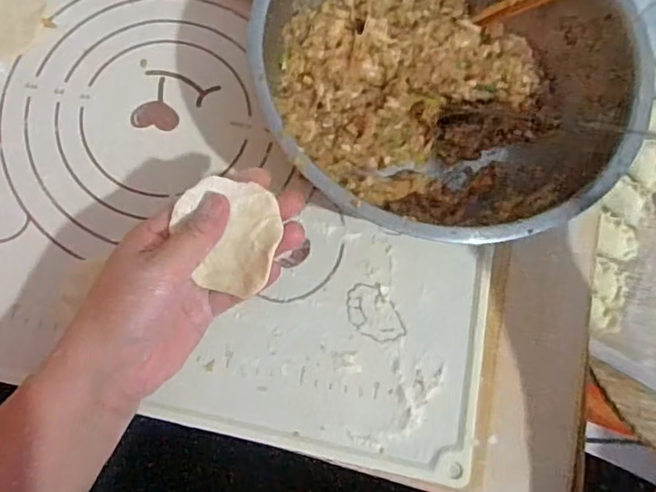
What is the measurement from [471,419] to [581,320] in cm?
10.1

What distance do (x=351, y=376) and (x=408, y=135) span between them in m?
0.170

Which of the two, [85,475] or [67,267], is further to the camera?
[67,267]

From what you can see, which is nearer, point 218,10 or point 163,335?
point 163,335

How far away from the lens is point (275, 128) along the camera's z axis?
0.317 metres

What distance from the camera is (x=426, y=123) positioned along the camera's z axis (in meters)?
0.411

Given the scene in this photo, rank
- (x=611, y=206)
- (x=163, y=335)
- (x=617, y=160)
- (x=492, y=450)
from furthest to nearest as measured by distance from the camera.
(x=611, y=206) → (x=492, y=450) → (x=617, y=160) → (x=163, y=335)

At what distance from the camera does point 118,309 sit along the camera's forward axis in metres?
0.267

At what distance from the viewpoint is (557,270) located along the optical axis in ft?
1.367

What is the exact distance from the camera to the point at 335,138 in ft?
1.303

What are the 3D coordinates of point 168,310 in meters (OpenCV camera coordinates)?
(-0.083, 0.033, 0.281)

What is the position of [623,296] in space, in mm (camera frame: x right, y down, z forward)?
(230, 40, 511)

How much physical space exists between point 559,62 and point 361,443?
28.7cm

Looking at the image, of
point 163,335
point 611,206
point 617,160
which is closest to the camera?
point 163,335

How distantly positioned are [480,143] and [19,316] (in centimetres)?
33.2

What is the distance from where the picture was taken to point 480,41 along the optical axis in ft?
1.353

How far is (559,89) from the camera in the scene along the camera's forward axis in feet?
1.383

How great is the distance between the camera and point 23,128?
36.7 cm

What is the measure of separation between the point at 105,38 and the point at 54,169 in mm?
108

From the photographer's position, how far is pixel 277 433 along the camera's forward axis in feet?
1.173

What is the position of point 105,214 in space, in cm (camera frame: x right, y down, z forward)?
(-15.3, -2.1, 36.6)

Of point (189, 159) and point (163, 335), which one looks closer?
point (163, 335)

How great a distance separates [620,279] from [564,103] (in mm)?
172
